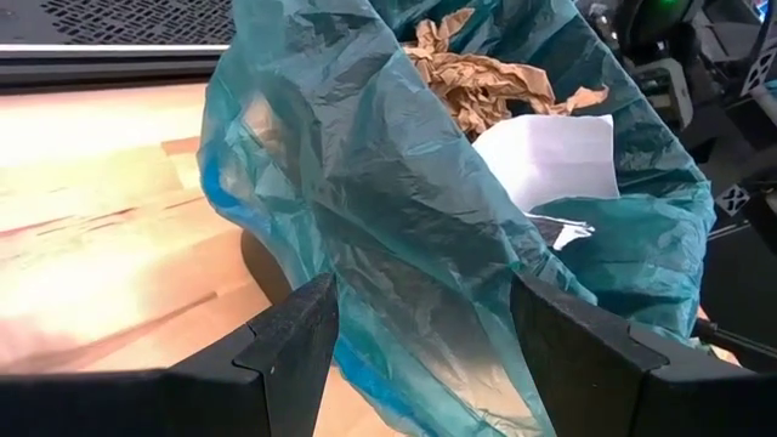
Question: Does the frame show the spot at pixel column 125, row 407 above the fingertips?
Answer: no

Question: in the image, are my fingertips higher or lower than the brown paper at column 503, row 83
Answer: lower

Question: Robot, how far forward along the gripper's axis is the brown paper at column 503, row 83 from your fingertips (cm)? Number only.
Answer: 14.1

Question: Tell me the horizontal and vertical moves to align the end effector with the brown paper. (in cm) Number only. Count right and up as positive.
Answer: (5.3, 5.4)

